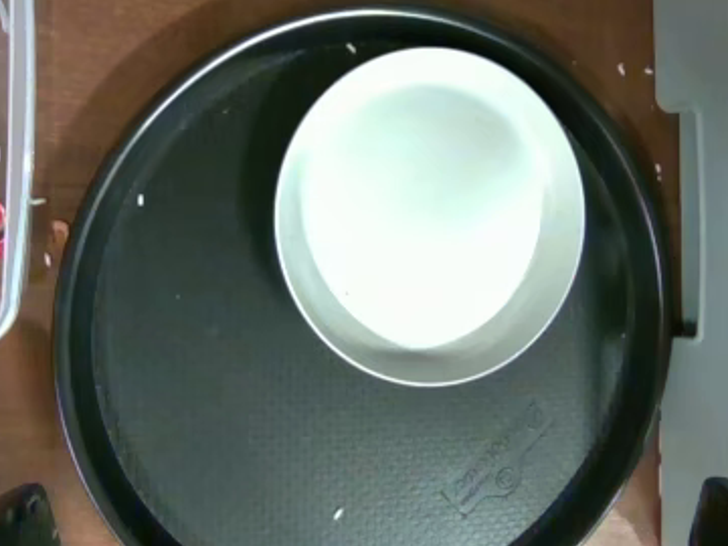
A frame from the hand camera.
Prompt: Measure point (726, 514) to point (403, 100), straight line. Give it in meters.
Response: 0.31 meters

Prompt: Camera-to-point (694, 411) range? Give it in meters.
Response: 0.41 meters

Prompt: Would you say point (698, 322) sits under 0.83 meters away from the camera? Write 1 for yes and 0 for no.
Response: 1

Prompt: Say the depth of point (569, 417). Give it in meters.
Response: 0.42 meters

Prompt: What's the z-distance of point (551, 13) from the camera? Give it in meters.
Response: 0.40 meters

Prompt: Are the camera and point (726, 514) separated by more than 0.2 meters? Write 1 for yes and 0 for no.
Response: 0

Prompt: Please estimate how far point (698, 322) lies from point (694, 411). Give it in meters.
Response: 0.06 meters

